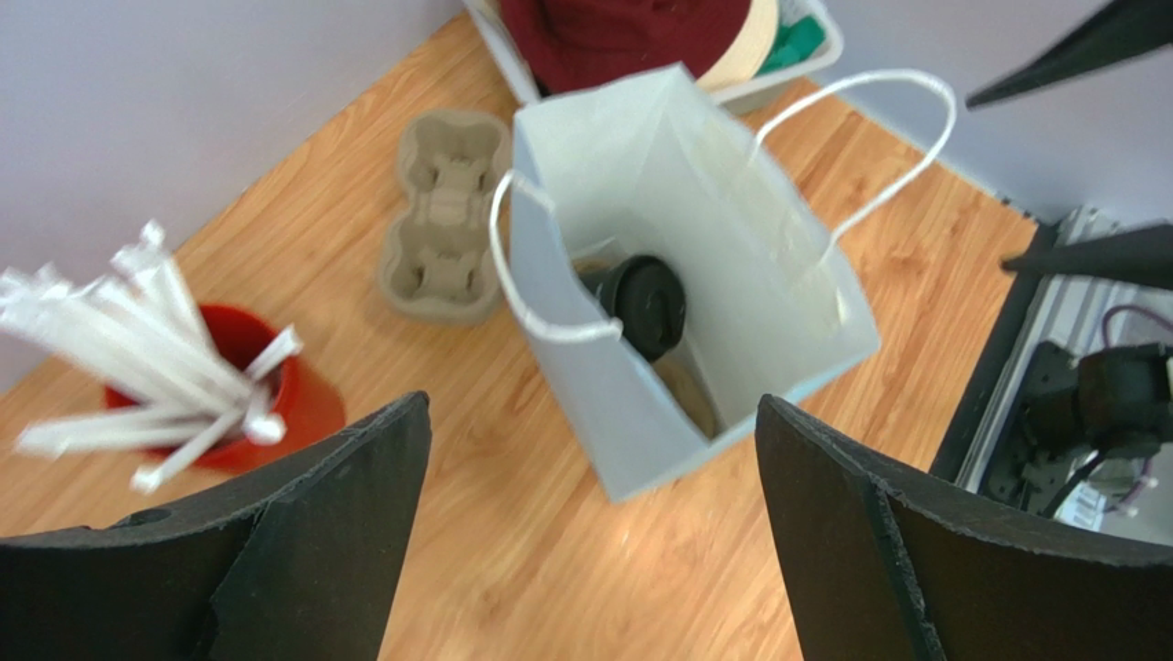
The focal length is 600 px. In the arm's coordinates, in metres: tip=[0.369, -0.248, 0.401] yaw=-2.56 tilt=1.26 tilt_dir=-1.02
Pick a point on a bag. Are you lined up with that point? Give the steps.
Bag: pixel (645, 178)
Going straight down, the gripper lands at: (543, 527)
Gap right in the image ≈ 0.061 m
Gap up in the image ≈ 0.244 m
Image right, in the arm's axes = (cos(yaw), sin(yaw)) = (cos(-2.56), sin(-2.56)) = (-0.836, -0.549)
Image up, in the arm's axes = (-sin(yaw), cos(yaw)) = (0.549, -0.836)
Move = gap right × image right + gap up × image up = 0.061 × (-0.836, -0.549) + 0.244 × (0.549, -0.836) = (0.083, -0.237) m
Goal = tip + move = (0.369, -0.248) + (0.083, -0.237) = (0.452, -0.485) m
Length of the move = √(0.083² + (-0.237)²) = 0.251 m
Lined up (within 0.02 m)? 0.251 ≥ 0.02, so no
